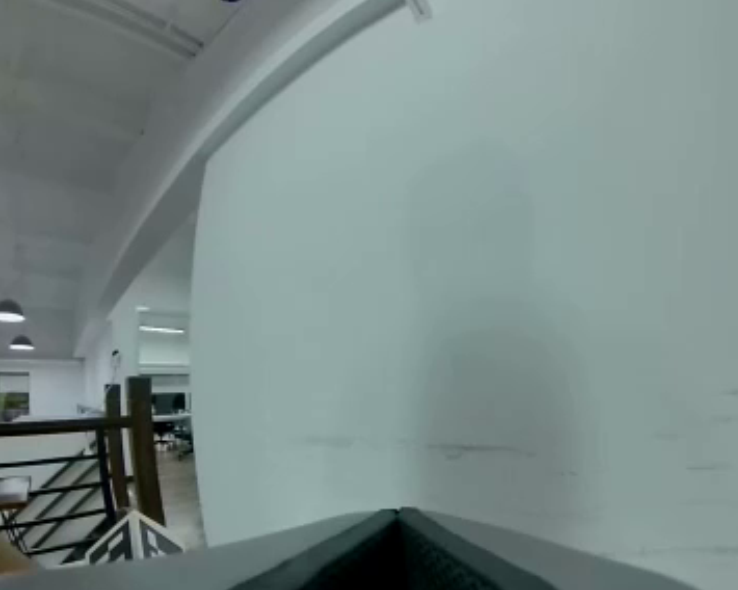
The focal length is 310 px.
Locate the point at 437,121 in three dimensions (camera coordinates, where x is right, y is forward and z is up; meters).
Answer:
(0.119, 0.555, 0.325)

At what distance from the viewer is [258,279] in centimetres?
81.9

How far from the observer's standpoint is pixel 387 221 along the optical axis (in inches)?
22.80

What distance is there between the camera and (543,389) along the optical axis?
0.359m

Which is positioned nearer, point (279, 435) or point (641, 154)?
point (641, 154)

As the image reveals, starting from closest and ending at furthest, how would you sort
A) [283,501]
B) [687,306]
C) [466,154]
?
[687,306], [466,154], [283,501]

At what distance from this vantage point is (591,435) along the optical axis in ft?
1.006

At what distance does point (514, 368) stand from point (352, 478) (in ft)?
1.193

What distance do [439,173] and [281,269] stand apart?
1.400 feet

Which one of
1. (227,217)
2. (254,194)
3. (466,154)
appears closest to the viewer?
(466,154)

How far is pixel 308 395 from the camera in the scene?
63.0 centimetres

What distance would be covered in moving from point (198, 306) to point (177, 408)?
4.939 m

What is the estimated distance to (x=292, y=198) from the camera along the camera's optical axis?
2.586ft

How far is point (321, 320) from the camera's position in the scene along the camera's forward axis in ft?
2.106

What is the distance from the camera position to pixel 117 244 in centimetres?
232.1

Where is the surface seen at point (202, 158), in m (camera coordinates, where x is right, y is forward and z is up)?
(-0.712, 1.278, 0.600)

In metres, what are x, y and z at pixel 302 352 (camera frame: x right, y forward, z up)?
(-0.144, 0.662, -0.120)

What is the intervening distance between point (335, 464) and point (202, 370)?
2.143ft

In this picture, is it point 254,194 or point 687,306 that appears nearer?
point 687,306

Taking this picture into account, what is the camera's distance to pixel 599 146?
37.0 cm

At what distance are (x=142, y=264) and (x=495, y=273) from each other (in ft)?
8.560

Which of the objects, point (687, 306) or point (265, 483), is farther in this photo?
point (265, 483)

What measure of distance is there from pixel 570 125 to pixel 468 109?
0.183 m
